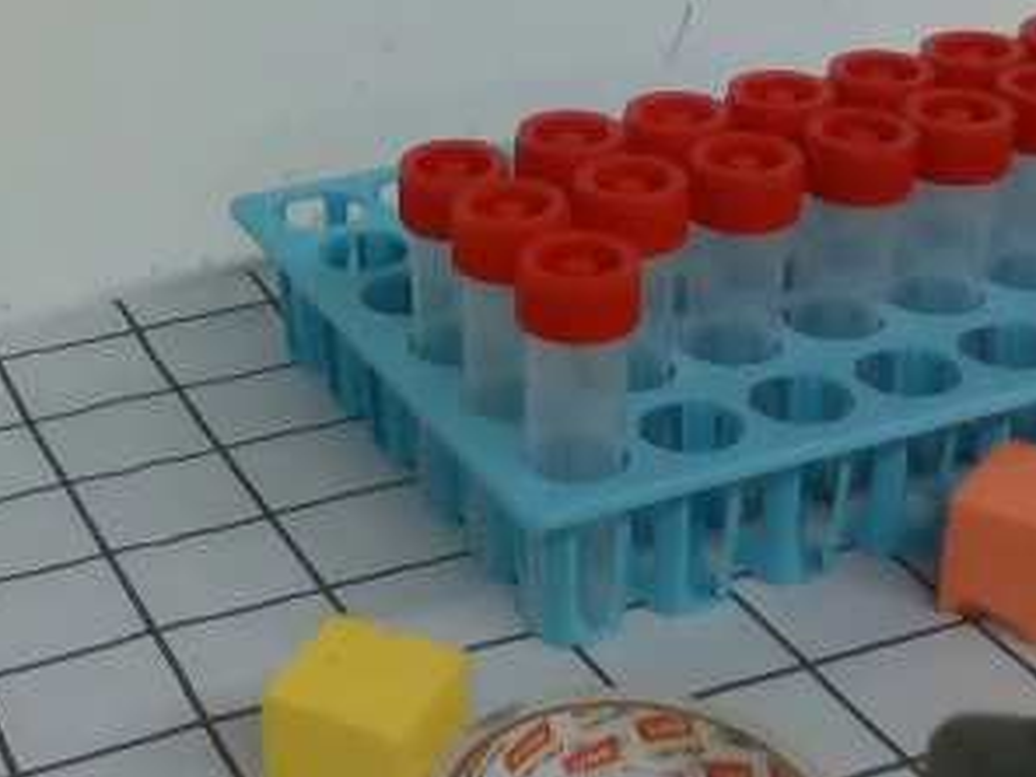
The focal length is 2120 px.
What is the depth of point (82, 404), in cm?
65.3
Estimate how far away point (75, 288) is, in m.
0.716
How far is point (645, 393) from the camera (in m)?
0.548
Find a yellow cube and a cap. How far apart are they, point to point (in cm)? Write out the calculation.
Yellow cube: pixel (358, 715), depth ≈ 46.1 cm
Cap: pixel (579, 271), depth ≈ 50.6 cm
Gap across the image ≈ 11.2 cm
Depth gap = 50.6 − 46.1 = 4.5 cm
Straight-line distance = √(gap across the image² + depth gap²) = √(11.2² + 4.5²) = 12.1 cm
